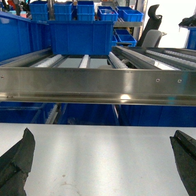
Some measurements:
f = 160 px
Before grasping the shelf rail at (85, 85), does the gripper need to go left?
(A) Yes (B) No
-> A
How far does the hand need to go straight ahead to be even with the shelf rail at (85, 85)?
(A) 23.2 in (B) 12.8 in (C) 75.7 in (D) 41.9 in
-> B
